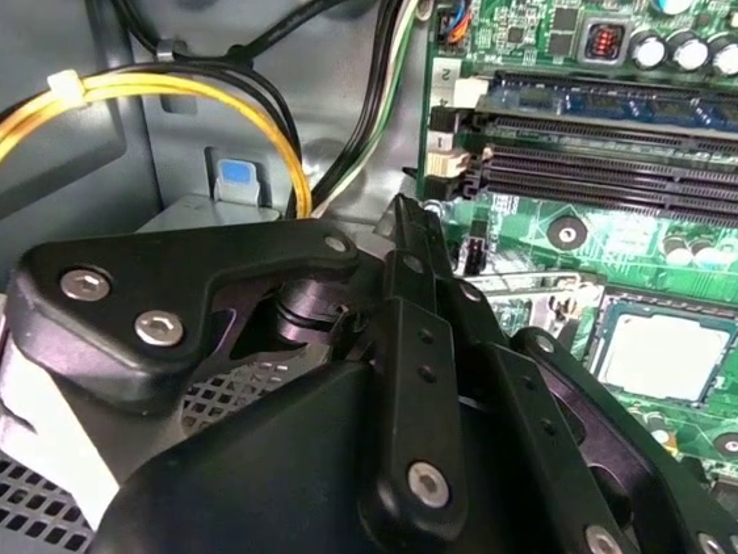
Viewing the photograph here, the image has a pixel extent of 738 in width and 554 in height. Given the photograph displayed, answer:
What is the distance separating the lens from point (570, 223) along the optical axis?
162 mm

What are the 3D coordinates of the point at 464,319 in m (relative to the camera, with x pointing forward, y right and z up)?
(0.115, 0.021, -0.009)

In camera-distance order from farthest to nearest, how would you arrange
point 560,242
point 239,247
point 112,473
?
point 560,242 → point 239,247 → point 112,473

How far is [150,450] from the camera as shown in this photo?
0.220ft

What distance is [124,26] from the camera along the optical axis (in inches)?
6.93

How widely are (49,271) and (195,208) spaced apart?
0.135 metres

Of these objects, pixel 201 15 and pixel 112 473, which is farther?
pixel 201 15

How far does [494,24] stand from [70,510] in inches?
5.88

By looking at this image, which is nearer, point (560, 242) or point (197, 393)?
point (197, 393)

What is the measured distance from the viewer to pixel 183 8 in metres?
0.170

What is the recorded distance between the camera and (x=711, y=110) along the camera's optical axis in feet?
0.387

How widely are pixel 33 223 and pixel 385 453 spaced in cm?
15.0

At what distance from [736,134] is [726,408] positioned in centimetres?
11.8

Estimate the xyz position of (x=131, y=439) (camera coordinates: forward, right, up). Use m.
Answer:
(0.067, -0.031, -0.021)

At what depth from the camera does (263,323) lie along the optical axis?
11.1cm

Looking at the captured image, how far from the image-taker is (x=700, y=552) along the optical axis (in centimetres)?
7.7

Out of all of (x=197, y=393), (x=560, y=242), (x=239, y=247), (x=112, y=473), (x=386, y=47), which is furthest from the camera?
(x=560, y=242)

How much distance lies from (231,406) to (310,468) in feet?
0.189

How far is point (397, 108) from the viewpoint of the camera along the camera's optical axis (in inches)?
6.51

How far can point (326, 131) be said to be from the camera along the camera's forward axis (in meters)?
0.179

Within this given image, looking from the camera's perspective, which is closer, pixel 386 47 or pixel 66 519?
pixel 66 519

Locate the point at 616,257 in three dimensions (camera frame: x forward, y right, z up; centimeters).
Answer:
(16.4, 7.9, 0.6)
